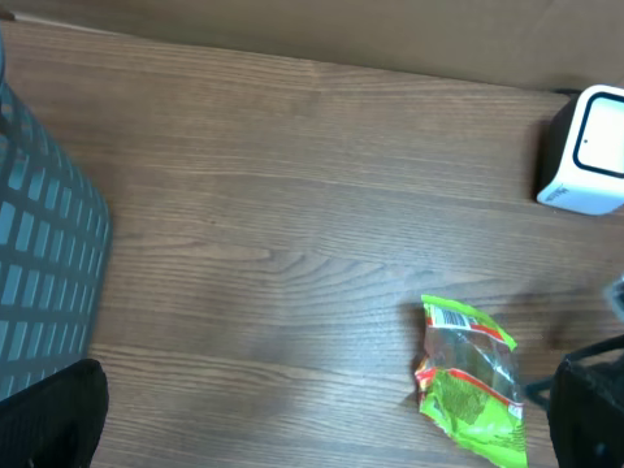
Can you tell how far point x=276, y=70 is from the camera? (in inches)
21.4

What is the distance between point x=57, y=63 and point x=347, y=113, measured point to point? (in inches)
14.6

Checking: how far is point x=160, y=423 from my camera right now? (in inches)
17.2

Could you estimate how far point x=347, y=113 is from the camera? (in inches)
20.8

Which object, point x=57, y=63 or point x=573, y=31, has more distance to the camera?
point x=57, y=63

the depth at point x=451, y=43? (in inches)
19.4

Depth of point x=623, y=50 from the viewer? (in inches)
18.3

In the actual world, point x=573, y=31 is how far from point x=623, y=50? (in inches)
2.7

